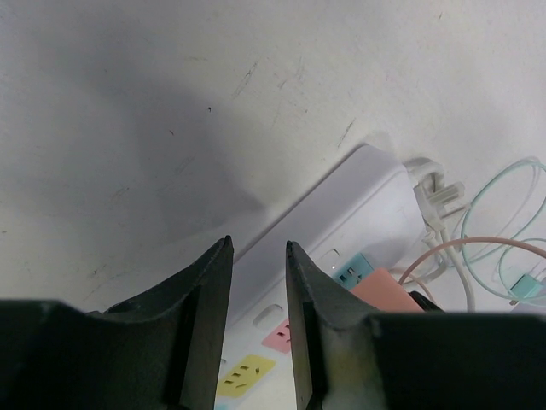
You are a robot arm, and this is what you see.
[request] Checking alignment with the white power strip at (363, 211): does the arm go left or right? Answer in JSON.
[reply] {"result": "right"}
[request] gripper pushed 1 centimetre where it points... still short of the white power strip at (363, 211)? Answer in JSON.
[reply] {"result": true}
